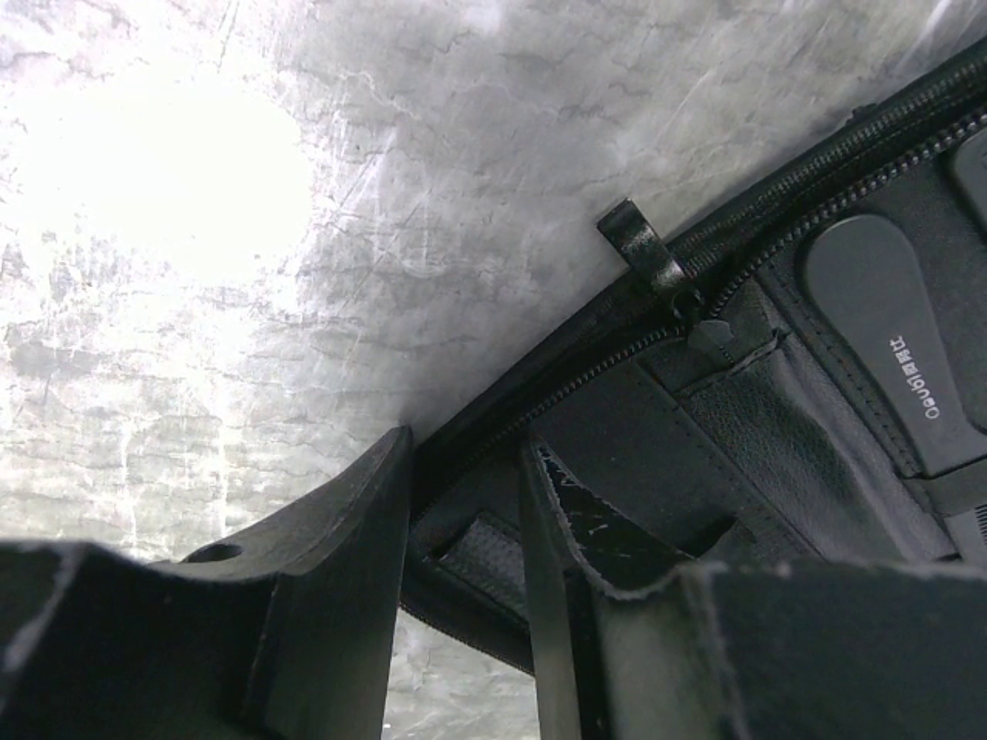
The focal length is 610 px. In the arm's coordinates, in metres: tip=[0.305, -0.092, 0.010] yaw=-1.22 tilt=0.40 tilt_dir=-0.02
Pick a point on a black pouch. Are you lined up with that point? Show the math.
Black pouch: at (768, 393)
Where the gripper would land: (467, 445)
Error right in the picture ~ 0.074 m
Error up in the picture ~ 0.012 m
Picture right, in the arm's axes = (cos(yaw), sin(yaw)) = (cos(-1.22), sin(-1.22)) = (0.344, -0.939)
Picture up, in the arm's axes = (-sin(yaw), cos(yaw)) = (0.939, 0.344)
Move = error right * picture right + error up * picture up = 0.074 * (0.344, -0.939) + 0.012 * (0.939, 0.344) = (0.037, -0.065) m
New position = tip + move = (0.305, -0.092) + (0.037, -0.065) = (0.342, -0.157) m
Distance to move = sqrt(0.037**2 + (-0.065)**2) = 0.075 m
Lined up (within 0.02 m)? 0.075 >= 0.02, so no
